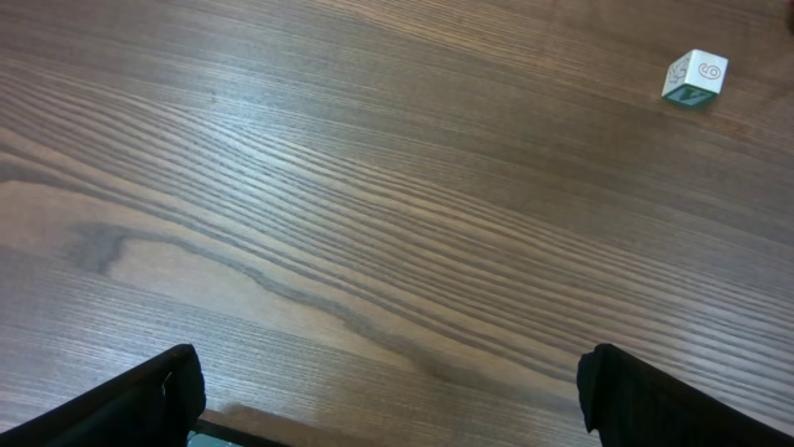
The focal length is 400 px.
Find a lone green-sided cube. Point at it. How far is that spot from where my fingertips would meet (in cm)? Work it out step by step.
Where the fingertips would meet: at (392, 367), depth ≈ 9.5 cm
Lone green-sided cube: at (695, 76), depth ≈ 31.5 cm
Forward = object depth − fingertip depth = 31.5 − 9.5 = 22.0 cm
Right of the fingertips ≈ 23.7 cm
Down from the fingertips ≈ -15.1 cm
Distance = √(forward² + right² + down²) = √(22.0² + 23.7² + (-15.1)²) = 35.7 cm
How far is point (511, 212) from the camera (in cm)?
33.4
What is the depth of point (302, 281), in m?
0.327
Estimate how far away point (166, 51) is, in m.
0.344
